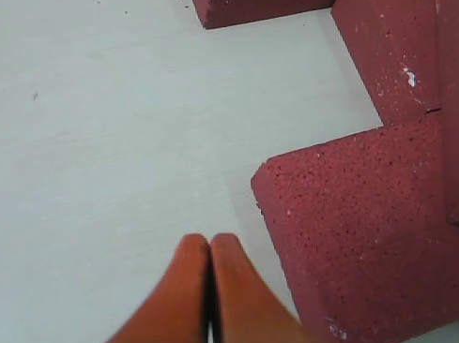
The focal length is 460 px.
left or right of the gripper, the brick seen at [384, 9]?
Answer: right
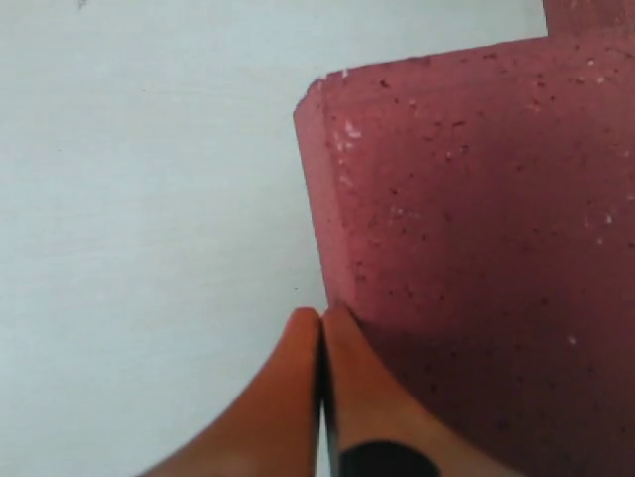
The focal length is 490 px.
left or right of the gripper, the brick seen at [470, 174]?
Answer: right
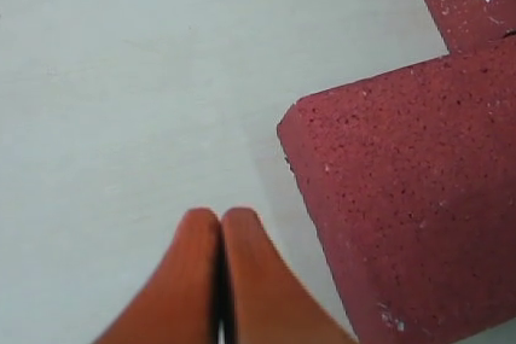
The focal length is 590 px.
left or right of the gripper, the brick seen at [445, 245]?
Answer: right
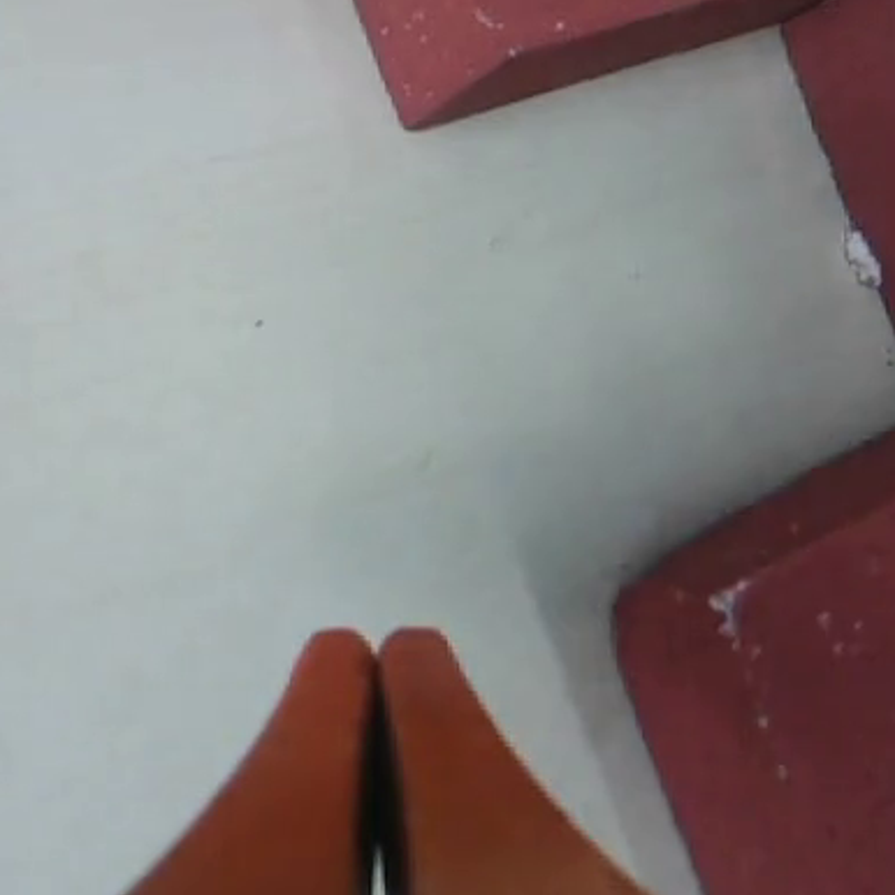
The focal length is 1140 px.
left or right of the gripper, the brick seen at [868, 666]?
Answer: right
